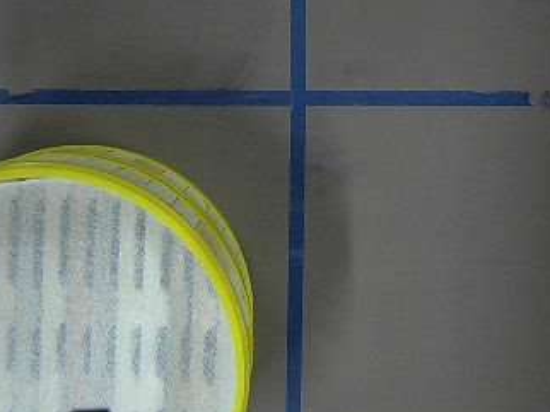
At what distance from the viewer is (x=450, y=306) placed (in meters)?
0.544

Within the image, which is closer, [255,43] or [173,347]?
[173,347]

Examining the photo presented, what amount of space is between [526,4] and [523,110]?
7.1cm

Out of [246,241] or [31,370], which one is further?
[246,241]

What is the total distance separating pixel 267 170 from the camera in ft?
1.733

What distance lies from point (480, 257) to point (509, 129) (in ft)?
0.292

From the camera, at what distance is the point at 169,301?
453 mm

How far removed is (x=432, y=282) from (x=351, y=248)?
0.199ft

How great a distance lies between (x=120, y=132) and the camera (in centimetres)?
52.4

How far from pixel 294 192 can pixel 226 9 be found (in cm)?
13.0

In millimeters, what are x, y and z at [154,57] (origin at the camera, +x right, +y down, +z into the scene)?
(-80, -98, 516)

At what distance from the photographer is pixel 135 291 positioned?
45.3 centimetres

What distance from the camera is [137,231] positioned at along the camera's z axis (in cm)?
44.7

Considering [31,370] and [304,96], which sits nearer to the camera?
[31,370]

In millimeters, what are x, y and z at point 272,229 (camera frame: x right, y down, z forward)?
(-2, 16, 535)

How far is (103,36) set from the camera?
20.24 inches

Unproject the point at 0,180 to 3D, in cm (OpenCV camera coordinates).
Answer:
(-14.2, -1.4, 41.4)

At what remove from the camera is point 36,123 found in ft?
1.718

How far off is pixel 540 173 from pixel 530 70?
2.74 inches

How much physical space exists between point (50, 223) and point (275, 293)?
165mm

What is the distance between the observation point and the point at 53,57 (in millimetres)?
516
